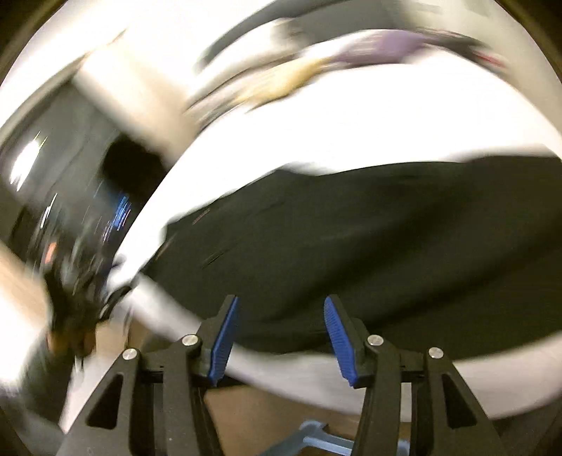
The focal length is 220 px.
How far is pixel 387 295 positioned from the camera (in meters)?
0.18

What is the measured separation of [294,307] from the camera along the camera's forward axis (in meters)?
0.23

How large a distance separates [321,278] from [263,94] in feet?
2.89

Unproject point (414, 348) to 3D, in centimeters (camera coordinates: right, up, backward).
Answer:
(11.8, -9.3, -14.4)

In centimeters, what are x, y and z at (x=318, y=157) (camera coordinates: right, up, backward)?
(7.7, 16.4, -39.4)

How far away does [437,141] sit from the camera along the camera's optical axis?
9.96 inches

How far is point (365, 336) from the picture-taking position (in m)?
0.08

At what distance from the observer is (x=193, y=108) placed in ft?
4.46

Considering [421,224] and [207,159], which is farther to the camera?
[207,159]

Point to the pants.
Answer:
[351,239]

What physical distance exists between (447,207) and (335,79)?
0.82 metres

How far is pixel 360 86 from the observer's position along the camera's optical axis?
525 mm

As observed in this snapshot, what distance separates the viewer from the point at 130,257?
71.4 cm

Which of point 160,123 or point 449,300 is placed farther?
point 160,123

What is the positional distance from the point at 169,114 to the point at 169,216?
5.187 ft

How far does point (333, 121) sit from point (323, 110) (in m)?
0.12

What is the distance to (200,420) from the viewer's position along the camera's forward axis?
43 millimetres

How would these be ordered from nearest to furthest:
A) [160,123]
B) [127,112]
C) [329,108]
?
[329,108], [127,112], [160,123]
